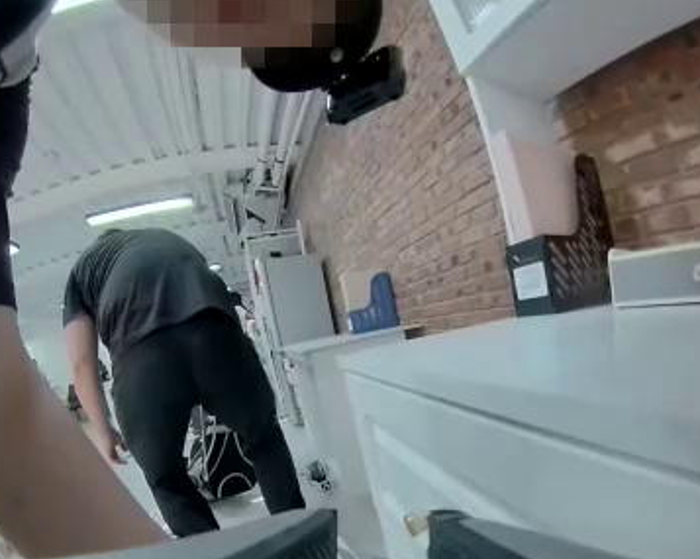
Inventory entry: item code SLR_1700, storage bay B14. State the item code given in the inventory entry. The item code is SLR_1700.
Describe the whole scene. The camera looks at a tilted angle across an indoor space with a pale ribbed ceiling, strip lighting and a brick wall. A person in a dark top and black trousers bends forward with their back to the camera, while another person's arm and blurred-out face are close by. White furniture stands along the right, with a dark patterned holder and a blue one resting on the surfaces, and dark gripper tips show at the bottom edge.
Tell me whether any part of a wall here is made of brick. Yes, there is a brick wall on the right side of the photo.
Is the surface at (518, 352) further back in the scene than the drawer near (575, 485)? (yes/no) yes
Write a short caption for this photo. A tilted view of a bright room with a brick wall, white furniture and a person bending over with their back to the camera.
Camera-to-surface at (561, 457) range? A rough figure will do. 78mm
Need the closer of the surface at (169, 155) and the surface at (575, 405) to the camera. the surface at (575, 405)
